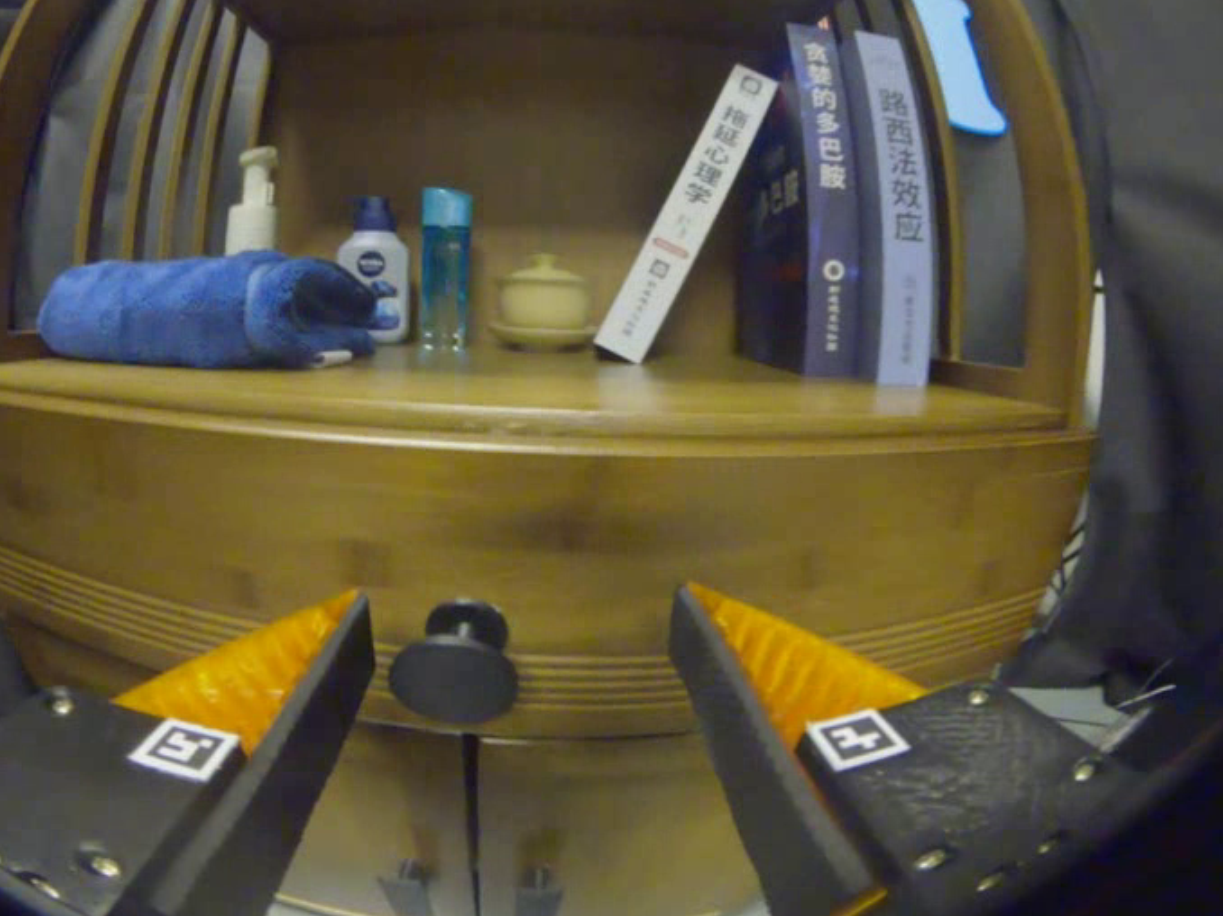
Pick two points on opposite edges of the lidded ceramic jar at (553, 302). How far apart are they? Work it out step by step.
Physical size ≈ 7.1 cm
Edges: (496, 302), (592, 302)
Apparent size = 592 - 496 = 96 px
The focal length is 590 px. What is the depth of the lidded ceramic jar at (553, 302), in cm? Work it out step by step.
Distance = focal length × physical size / apparent size = 590 × 7.1 / 96 = 43.6 cm
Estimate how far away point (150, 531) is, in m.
0.179
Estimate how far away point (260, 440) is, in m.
0.174
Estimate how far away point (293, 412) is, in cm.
18.4
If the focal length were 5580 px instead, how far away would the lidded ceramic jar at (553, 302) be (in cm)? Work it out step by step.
Distance = focal length × physical size / apparent size = 5580 × 7.1 / 96 = 412.7 cm
